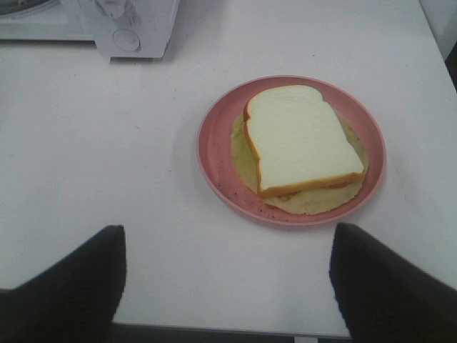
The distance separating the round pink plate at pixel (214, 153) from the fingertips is 30.8 cm.
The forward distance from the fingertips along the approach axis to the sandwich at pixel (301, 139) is 25.5 cm.
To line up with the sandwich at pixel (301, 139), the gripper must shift right.
